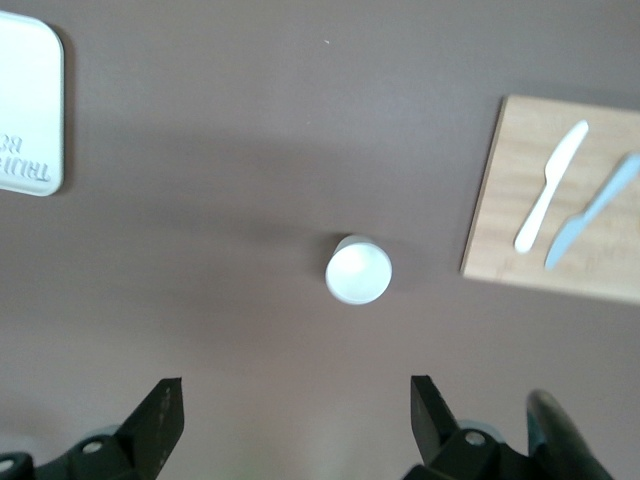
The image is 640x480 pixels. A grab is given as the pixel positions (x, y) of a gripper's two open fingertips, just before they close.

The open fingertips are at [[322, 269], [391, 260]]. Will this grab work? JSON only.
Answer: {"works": true}

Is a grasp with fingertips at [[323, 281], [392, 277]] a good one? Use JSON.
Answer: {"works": true}

